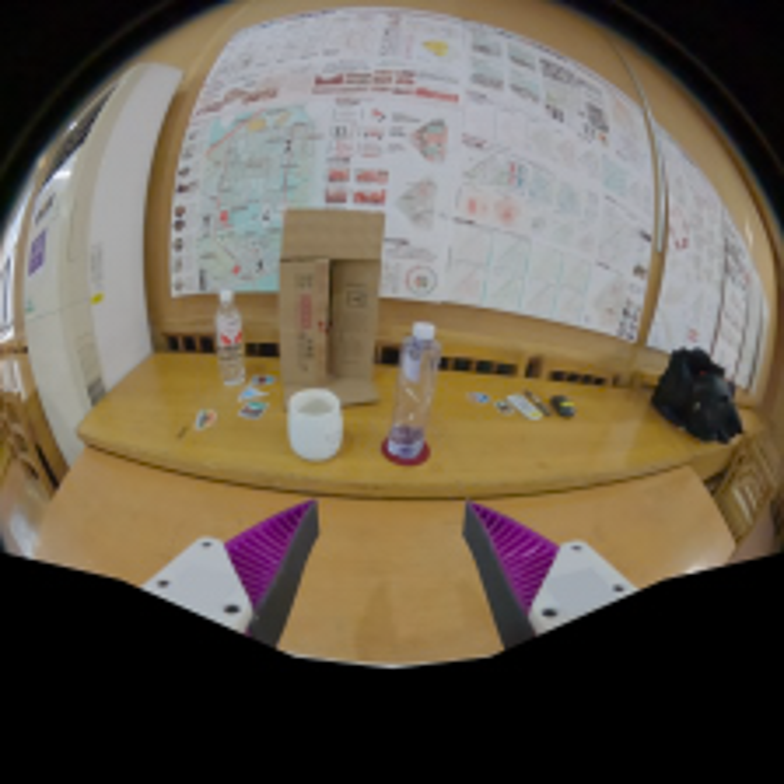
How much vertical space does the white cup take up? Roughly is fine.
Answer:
About 99 mm
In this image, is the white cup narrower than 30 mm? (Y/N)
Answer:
N
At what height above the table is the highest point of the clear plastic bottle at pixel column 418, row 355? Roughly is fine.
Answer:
About 227 mm
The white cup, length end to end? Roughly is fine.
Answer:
About 119 mm
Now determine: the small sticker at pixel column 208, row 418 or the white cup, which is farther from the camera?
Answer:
The small sticker
